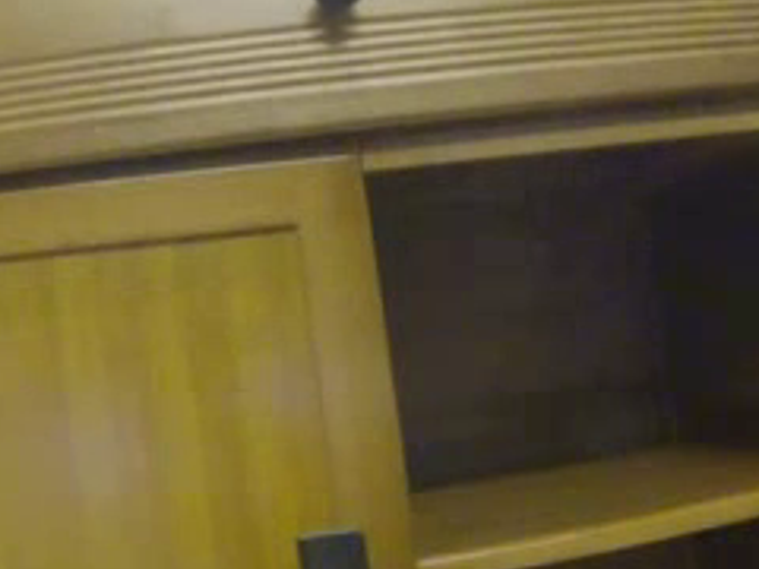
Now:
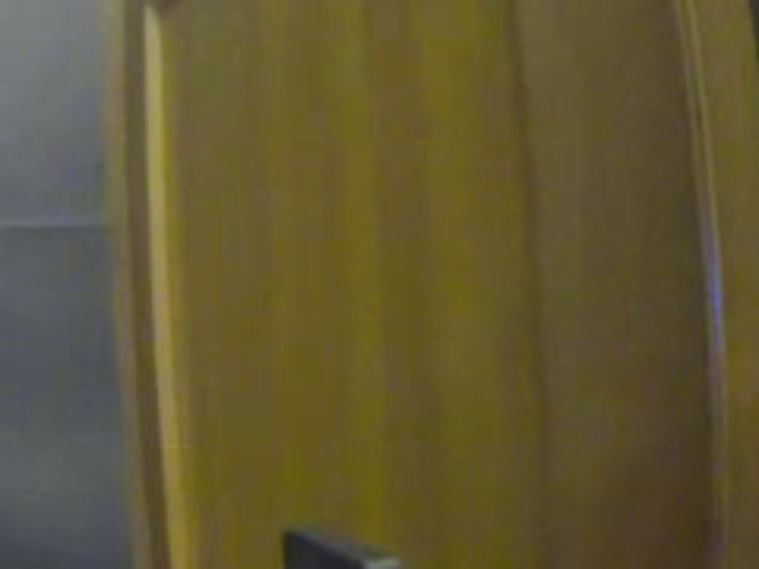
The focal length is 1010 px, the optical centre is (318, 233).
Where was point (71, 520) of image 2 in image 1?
out of view
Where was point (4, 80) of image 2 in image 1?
out of view
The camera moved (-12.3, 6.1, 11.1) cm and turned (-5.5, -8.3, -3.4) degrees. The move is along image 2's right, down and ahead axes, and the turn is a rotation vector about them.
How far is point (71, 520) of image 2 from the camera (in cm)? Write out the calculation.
Same point in image 1: out of view, so can't triangulate
Depth ≈ 100.0 cm
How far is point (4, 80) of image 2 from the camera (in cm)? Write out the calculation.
Same point in image 1: out of view, so can't triangulate
Depth ≈ 106.4 cm
